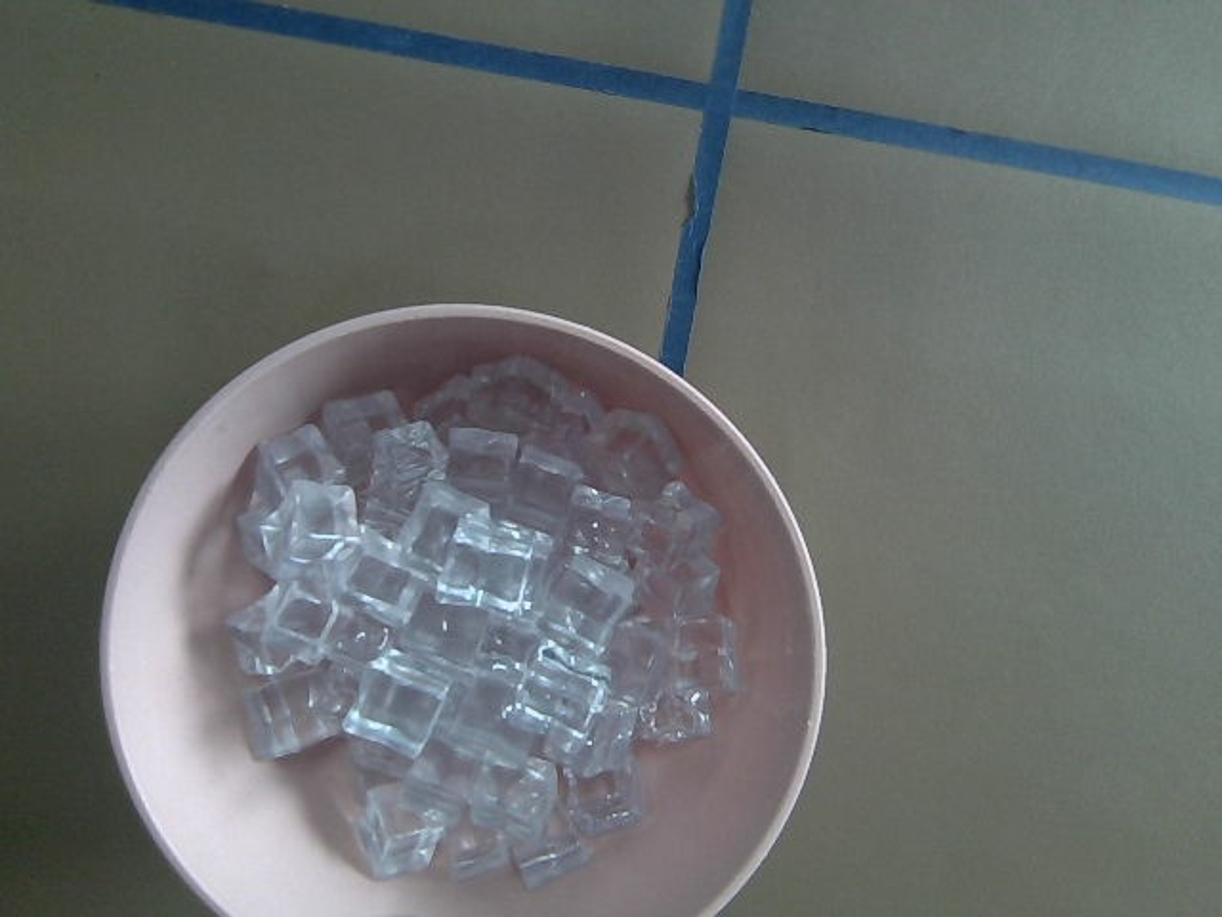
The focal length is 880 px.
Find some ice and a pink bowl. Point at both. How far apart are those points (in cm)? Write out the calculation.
Ice: at (396, 839), depth ≈ 29.6 cm
Pink bowl: at (252, 831), depth ≈ 28.0 cm
Difference in the image plane ≈ 4.3 cm
Depth difference = 29.6 - 28.0 = 1.6 cm
Total distance = √(difference in the image plane² + depth difference²) = √(4.3² + 1.6²) = 4.6 cm
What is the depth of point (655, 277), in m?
0.338
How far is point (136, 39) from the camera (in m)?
0.329
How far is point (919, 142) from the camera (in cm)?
33.5
